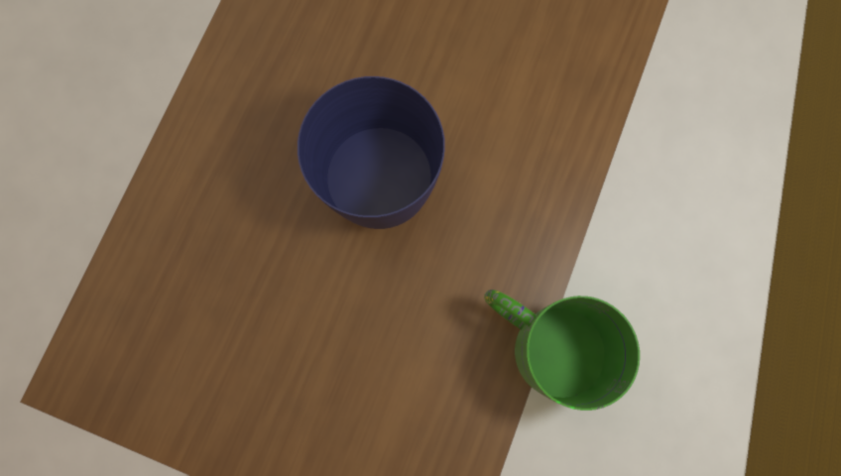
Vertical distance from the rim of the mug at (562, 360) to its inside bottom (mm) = 71
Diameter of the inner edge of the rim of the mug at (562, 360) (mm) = 74
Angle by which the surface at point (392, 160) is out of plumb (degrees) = 90
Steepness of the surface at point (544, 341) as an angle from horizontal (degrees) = 0
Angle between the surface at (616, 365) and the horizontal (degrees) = 88
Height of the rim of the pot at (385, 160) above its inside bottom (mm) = 80
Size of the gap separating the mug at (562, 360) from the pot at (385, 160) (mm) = 81
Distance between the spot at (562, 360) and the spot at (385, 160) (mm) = 218
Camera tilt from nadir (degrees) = 11
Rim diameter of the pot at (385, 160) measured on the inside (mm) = 103
